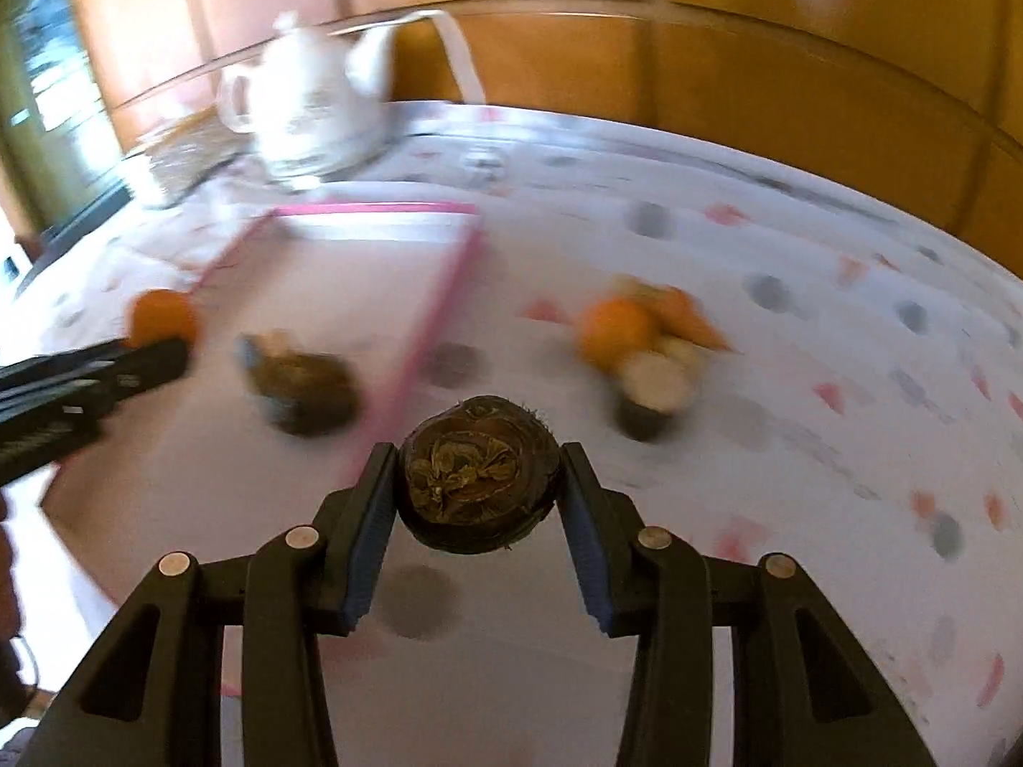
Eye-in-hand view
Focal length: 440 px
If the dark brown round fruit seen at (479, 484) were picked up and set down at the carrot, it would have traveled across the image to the right.
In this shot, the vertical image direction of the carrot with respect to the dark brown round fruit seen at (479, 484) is up.
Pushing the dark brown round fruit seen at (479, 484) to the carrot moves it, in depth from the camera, farther
